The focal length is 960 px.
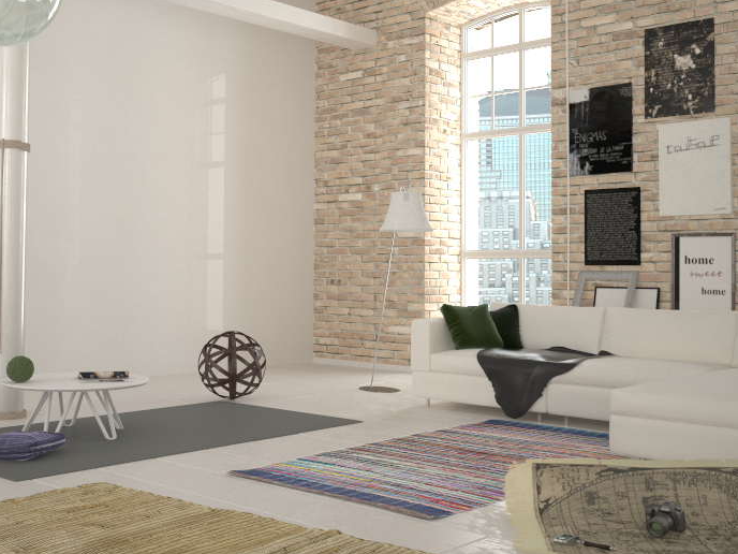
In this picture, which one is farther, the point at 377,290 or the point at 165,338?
the point at 377,290

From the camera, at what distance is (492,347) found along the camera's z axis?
7.45 metres

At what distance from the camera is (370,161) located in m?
10.4

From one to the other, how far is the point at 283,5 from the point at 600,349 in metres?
4.52

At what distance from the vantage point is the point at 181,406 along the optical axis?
713 centimetres

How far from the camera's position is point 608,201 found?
28.5 feet

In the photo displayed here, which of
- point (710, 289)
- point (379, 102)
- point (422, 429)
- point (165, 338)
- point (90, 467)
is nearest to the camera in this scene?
point (90, 467)

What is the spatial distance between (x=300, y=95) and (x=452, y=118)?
5.75ft

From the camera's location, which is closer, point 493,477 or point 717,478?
point 717,478

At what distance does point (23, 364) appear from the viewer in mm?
5564

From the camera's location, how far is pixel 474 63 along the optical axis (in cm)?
1041

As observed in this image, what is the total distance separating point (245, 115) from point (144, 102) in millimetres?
1343

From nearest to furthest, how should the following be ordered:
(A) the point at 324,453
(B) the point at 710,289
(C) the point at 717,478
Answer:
(C) the point at 717,478, (A) the point at 324,453, (B) the point at 710,289

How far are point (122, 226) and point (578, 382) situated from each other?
4532 millimetres

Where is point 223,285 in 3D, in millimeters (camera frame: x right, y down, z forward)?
(-1517, 85, 9884)

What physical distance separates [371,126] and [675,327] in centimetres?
451

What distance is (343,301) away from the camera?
1066 centimetres

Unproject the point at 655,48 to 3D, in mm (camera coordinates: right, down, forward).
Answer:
(2450, -1963, 8410)

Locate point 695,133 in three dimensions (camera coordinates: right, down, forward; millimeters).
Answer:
(2693, -1195, 8189)

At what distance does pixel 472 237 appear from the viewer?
10426mm

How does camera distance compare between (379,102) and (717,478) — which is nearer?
(717,478)

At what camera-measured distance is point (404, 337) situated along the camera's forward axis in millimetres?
10130

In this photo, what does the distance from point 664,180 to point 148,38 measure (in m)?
4.93
